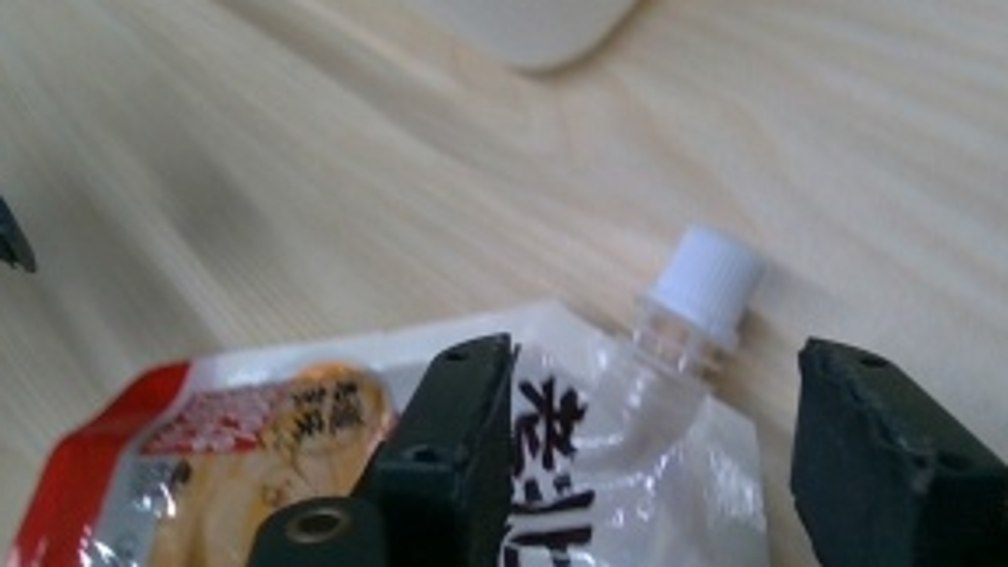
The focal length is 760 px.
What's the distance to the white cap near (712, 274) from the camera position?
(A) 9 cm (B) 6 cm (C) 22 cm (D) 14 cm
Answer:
(D)
